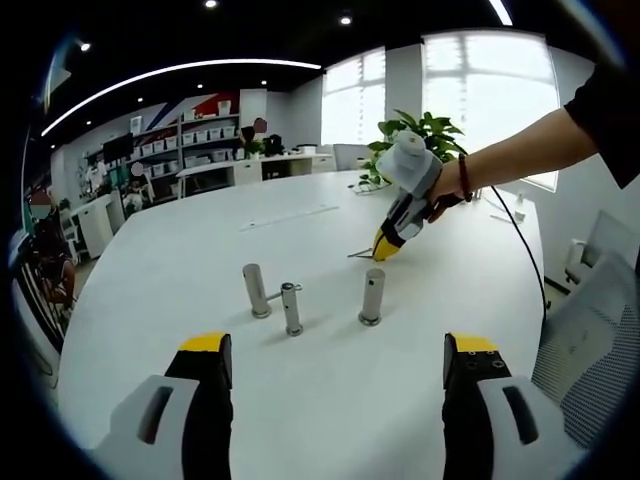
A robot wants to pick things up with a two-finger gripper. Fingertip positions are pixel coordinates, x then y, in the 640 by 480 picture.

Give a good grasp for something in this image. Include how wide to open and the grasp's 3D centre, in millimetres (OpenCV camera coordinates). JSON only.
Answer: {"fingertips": [[266, 328], [307, 290]], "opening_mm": 68, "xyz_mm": [-45, 65, 204]}

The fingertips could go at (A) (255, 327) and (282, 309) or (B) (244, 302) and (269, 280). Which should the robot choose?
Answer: B

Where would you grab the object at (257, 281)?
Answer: [[238, 294], [273, 286]]

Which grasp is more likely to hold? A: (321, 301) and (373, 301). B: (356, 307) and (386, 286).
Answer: B

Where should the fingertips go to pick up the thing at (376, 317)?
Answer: [[353, 293], [390, 299]]

